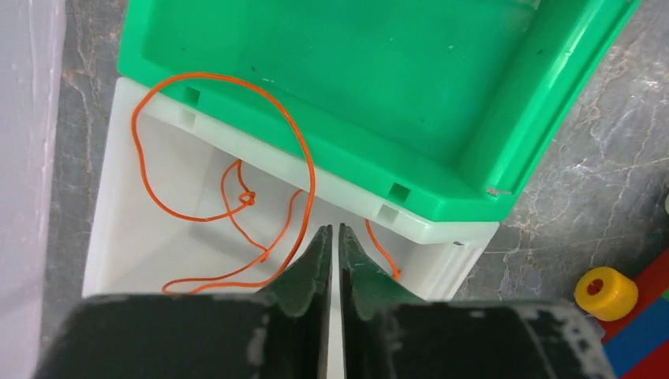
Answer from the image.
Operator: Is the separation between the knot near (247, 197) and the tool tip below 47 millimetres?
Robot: no
